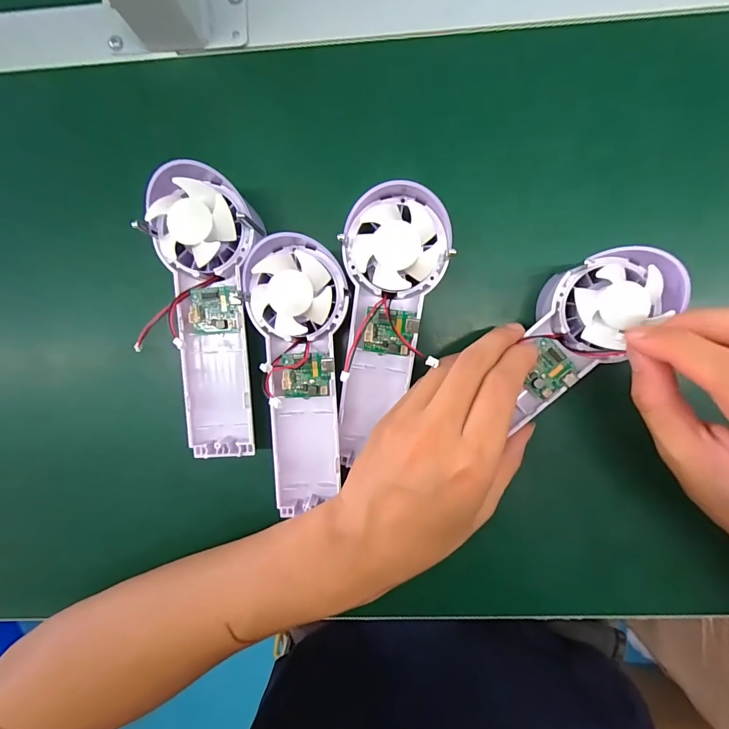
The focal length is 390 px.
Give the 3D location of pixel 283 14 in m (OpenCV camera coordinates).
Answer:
(-0.056, -0.242, 0.268)

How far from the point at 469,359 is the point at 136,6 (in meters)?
0.298

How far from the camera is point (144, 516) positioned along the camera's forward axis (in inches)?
19.98

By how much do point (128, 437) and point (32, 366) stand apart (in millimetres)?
216

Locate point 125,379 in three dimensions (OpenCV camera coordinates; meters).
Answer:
(-0.248, 0.016, 0.402)

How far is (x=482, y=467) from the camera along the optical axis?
0.187 metres

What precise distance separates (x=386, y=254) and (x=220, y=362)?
0.129 metres

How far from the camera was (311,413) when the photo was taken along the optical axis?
0.856 feet

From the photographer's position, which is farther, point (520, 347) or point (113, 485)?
point (113, 485)

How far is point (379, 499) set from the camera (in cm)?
20.6

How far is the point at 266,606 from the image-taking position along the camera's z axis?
214mm

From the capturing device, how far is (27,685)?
0.707ft

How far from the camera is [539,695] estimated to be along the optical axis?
0.943 ft

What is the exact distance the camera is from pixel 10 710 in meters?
0.209

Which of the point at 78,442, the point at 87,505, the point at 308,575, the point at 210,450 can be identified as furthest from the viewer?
the point at 87,505

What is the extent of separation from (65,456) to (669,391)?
44.5 centimetres

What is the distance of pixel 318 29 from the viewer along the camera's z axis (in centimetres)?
27.3

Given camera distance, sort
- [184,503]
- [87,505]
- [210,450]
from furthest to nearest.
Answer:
[184,503] → [87,505] → [210,450]

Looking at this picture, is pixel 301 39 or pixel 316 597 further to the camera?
pixel 301 39

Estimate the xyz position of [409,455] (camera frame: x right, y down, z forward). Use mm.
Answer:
(23, 47, 198)

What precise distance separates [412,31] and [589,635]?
531 millimetres

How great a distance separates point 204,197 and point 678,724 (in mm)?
1370

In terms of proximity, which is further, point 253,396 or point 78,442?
point 78,442
